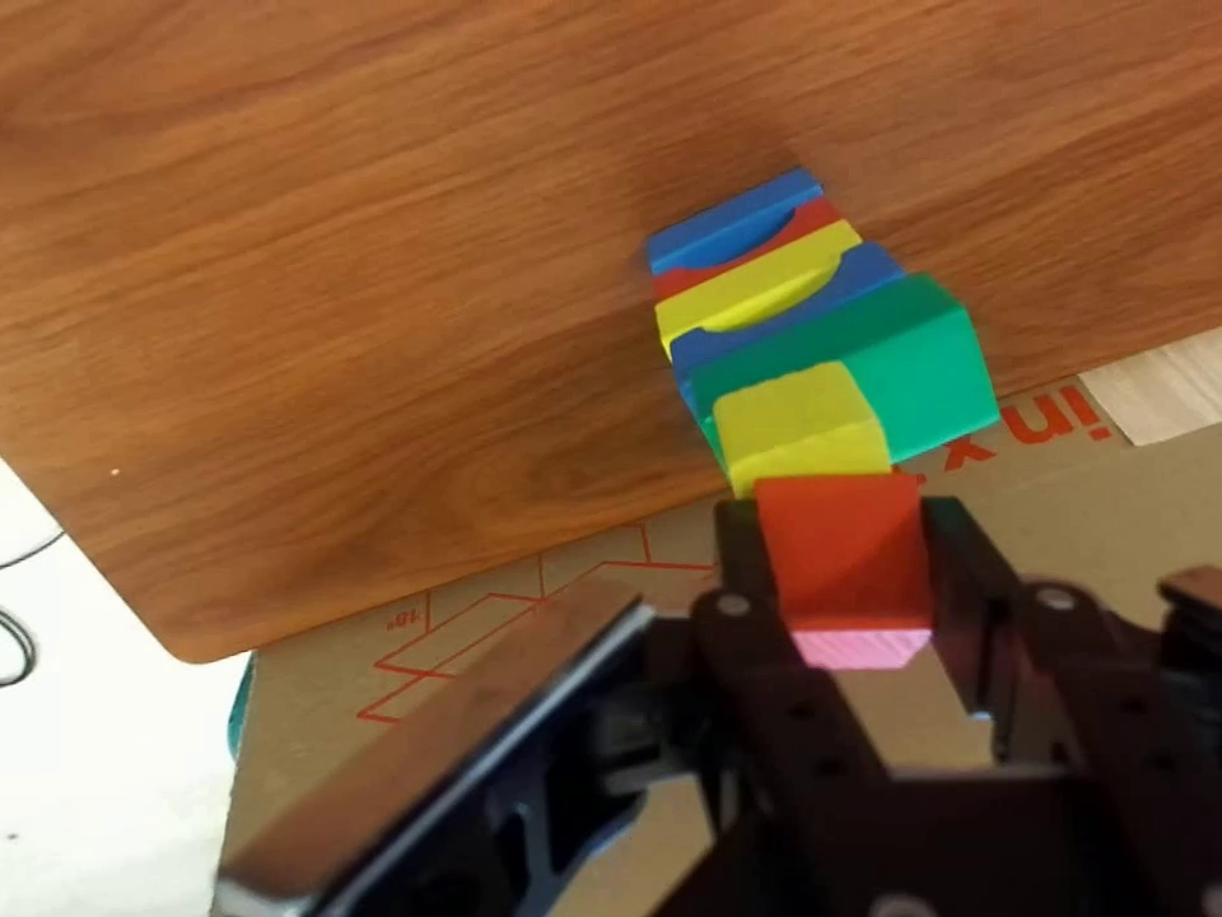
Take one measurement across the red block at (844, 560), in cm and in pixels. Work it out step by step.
True size ≈ 3.4 cm
Opposite edges: (835, 476), (857, 669)
Size in pixels = √((857 - 835)² + (669 - 476)²) = 194 px
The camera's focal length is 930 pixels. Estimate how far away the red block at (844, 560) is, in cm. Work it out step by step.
Depth = focal length × true size / size in pixels = 930 × 3.4 / 194 = 16.3 cm
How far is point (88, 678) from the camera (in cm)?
134.0
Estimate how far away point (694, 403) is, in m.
0.217
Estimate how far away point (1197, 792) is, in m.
0.084
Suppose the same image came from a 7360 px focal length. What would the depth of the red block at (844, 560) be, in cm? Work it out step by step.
Depth = focal length × true size / size in pixels = 7360 × 3.4 / 194 = 129.0 cm
